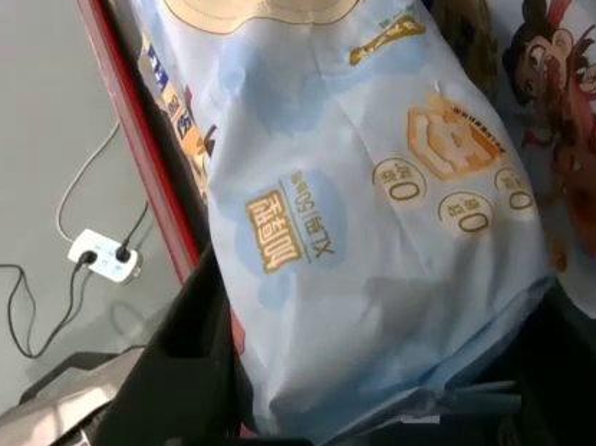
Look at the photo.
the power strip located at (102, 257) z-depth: 123.5 centimeters
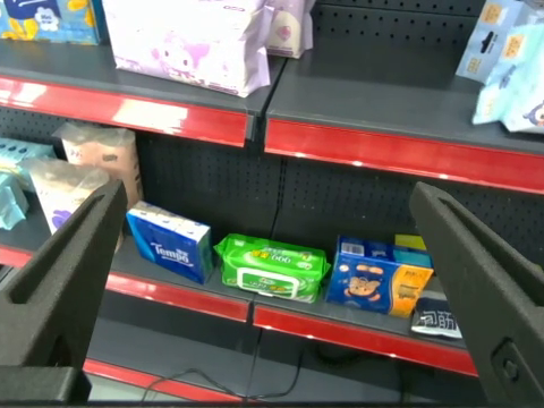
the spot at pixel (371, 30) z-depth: 61.4 centimeters
